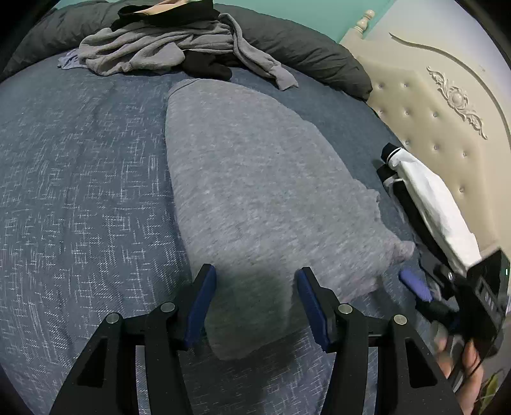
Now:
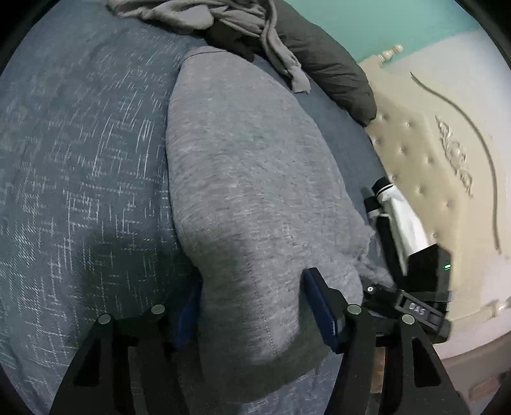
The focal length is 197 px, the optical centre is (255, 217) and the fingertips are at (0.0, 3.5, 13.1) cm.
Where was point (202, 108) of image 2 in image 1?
[186, 134]
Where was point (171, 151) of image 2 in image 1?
[171, 174]
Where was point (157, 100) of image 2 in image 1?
[156, 138]
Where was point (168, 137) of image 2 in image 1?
[168, 163]
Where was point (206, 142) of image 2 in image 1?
[191, 160]
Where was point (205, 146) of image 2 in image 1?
[190, 163]
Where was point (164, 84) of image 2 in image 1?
[158, 123]
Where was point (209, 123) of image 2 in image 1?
[192, 144]
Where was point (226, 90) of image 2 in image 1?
[204, 114]
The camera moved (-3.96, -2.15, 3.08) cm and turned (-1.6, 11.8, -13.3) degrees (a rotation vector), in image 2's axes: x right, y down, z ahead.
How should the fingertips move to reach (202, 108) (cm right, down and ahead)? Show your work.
In image 1: (186, 134)
Lens distortion: significant, but it mostly cancels in the depth
Corrected for the turn = (186, 134) rotated by (1.6, -11.8, 13.3) degrees = (160, 99)
Parallax in x = 160 - 202 = -42 px
Pixels from centre = 160 - 255 = -95 px
Depth = (focal length × move right - pixels from centre × move ahead) / parallax = (197 × (-3.96) - (-95) × 3.08) / (-42) = (-780.12 - (-292.6)) / (-42) = -487.52 / (-42) = 11.6 cm
Right of the camera ≈ -3.6 cm
Down from the camera ≈ -7.4 cm
Offset = (right, down, depth) - fingertips = (-3.6, -7.4, 11.6) - (0.0, 3.5, 13.1) = (-3.6, -10.9, -1.5) cm
If I closed now, would that point be between the fingertips? no
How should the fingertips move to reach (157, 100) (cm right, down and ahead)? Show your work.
In image 1: (156, 138)
Lens distortion: too large to triangulate
Depth ≈ 12.7 cm
Right of the camera ≈ -8.1 cm
Down from the camera ≈ -9.6 cm
Offset = (right, down, depth) - fingertips = (-8.1, -9.6, 12.7) - (0.0, 3.5, 13.1) = (-8.1, -13.1, -0.4) cm
If I closed now, would that point be between the fingertips? no
